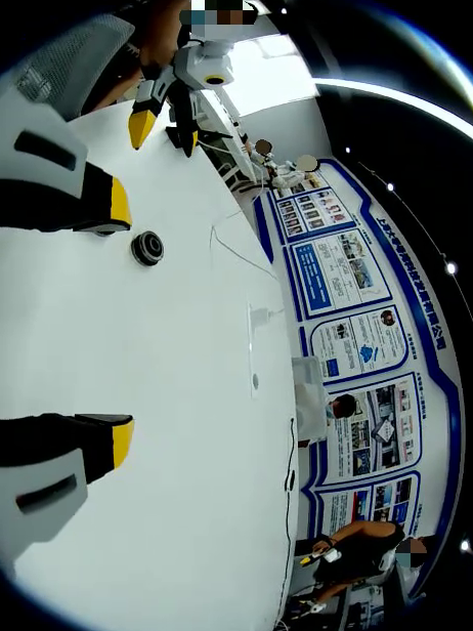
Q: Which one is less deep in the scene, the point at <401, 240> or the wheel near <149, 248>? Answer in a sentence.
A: The wheel near <149, 248> is closer.
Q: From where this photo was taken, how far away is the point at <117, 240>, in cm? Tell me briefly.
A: 20.8 cm, roughly.
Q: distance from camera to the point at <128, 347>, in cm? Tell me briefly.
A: About 19.7 cm from the camera.
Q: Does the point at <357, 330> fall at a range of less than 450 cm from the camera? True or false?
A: true
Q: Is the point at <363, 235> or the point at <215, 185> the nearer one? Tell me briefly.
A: Going with the point at <215, 185>.
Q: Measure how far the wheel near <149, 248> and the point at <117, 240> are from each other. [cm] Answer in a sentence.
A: They're about 4.2 cm apart.
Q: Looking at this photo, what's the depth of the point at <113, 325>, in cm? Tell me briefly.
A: Maybe 18.6 cm.
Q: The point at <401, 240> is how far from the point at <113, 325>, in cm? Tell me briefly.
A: Looks like 318.7 cm.
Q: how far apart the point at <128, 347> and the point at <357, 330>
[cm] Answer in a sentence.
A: The distance is about 230.0 cm.
